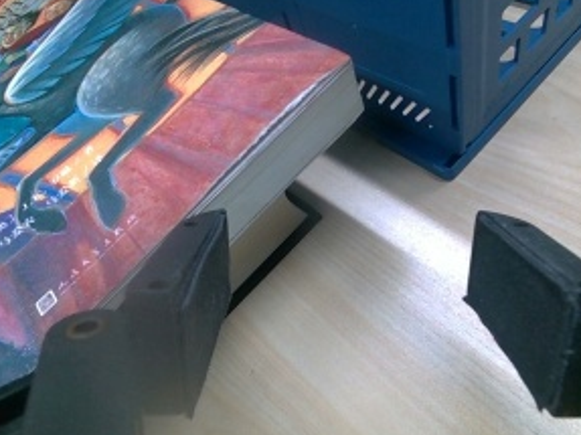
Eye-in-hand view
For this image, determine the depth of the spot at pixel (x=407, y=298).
Estimated at 6.0 inches.
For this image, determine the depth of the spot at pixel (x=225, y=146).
Estimated at 4.5 inches.
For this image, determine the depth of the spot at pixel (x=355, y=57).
Estimated at 6.6 inches.
